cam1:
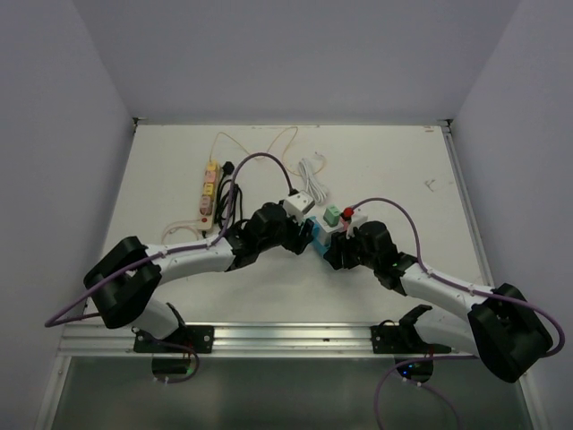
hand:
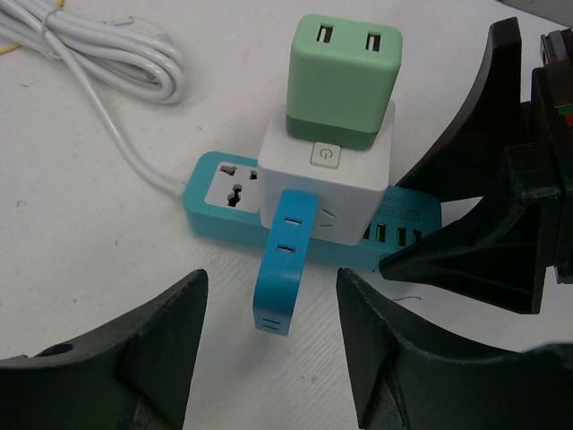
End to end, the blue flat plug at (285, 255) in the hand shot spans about 65 millimetres.
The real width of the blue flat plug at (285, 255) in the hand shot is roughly 16 millimetres.
